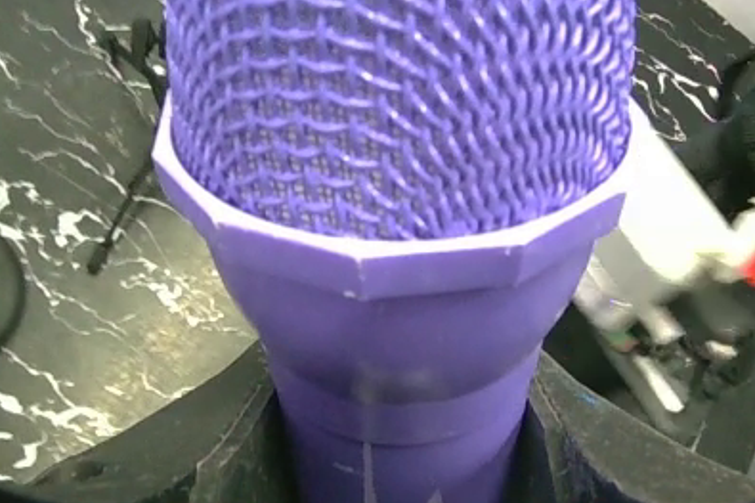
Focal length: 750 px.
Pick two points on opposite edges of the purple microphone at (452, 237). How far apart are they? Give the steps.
Real size ≈ 4.0 cm
Endpoints: (196, 227), (593, 243)
Size in the image = sqrt((593 - 196)^2 + (243 - 227)^2) = 397 px
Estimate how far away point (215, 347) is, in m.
0.52
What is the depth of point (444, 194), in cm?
6.8
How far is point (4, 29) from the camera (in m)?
0.53
